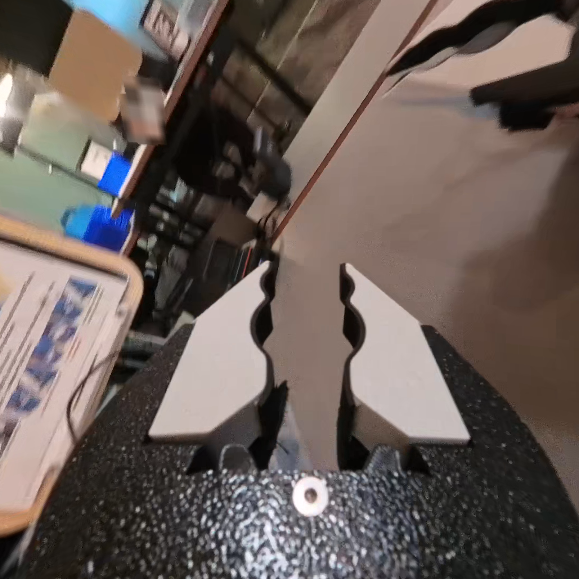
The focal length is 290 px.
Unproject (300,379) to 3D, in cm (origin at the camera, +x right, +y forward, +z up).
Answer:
(1.3, 33.6, -10.5)

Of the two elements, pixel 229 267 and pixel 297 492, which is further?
pixel 229 267

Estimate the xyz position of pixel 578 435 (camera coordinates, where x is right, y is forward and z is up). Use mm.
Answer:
(165, 153, -83)

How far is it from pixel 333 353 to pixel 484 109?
25.8cm

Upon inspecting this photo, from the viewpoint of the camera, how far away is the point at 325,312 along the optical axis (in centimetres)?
34.5

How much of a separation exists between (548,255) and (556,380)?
8.7cm

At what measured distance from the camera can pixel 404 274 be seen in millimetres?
280

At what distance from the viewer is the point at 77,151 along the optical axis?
3133 millimetres

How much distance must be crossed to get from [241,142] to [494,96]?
2.247 metres

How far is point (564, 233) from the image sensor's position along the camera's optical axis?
0.192 meters

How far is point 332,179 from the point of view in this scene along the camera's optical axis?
0.436 metres

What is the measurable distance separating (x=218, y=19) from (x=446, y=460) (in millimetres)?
1729

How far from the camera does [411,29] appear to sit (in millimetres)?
420

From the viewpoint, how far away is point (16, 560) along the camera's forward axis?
88.8cm

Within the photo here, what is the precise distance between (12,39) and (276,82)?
118.4cm

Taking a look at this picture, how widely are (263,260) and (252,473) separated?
1.297ft

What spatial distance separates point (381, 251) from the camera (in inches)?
12.31

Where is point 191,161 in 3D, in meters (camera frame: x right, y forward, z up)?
(-0.605, 1.873, 0.797)

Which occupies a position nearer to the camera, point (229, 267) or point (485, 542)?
point (485, 542)

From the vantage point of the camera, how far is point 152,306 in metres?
2.492
